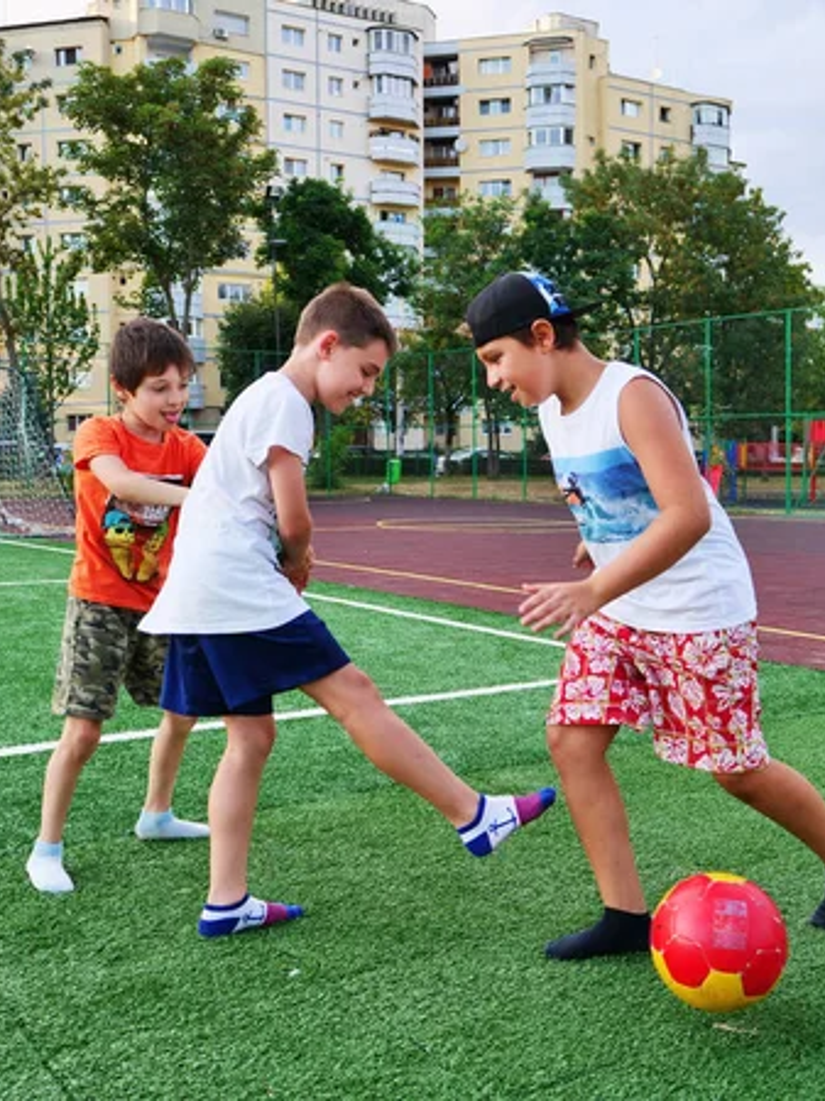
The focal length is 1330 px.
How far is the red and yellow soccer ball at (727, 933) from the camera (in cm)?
284.2
